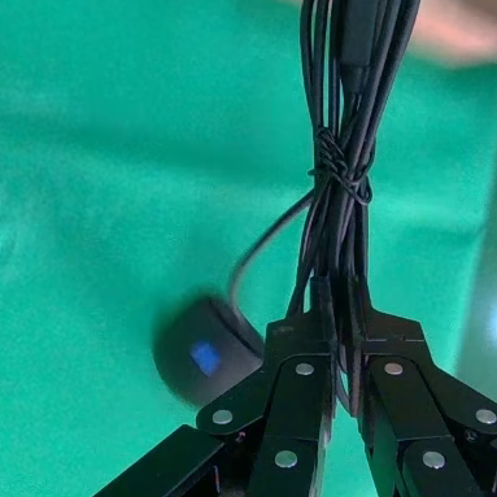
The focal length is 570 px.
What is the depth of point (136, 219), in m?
0.32
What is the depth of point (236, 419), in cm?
10.3
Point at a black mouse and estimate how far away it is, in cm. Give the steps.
Pixel: (208, 344)
Opposite edges: (164, 381), (246, 319)
Apparent span = √((246 - 164)² + (381 - 319)²) = 103 px
Physical span ≈ 6.2 cm
Distance = focal length · physical span / apparent span = 570 · 6.2 / 103 = 34.3 cm
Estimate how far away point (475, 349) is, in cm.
44.7
